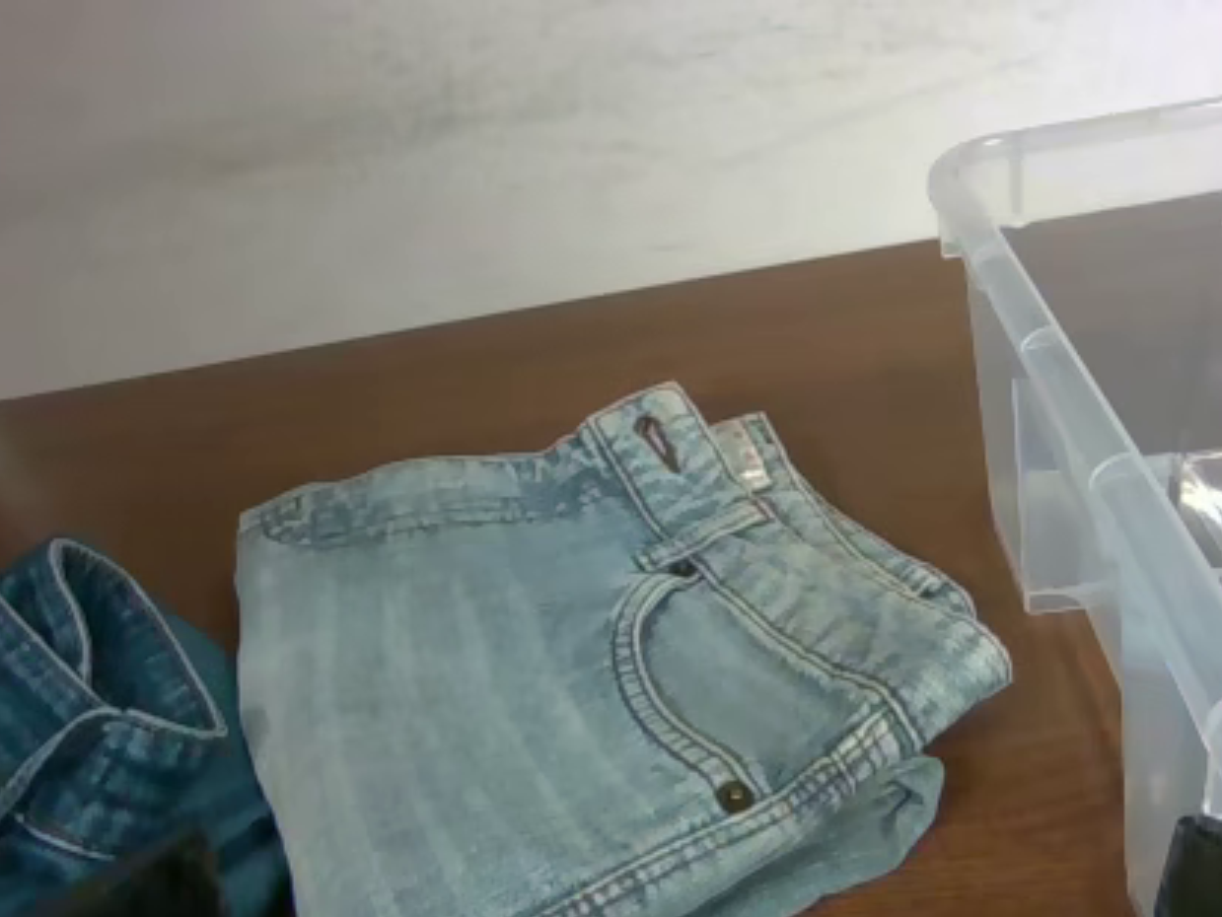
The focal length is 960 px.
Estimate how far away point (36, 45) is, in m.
0.538
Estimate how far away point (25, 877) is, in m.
0.245
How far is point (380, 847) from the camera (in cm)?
24.4
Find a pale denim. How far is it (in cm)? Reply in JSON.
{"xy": [602, 675], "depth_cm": 30.3}
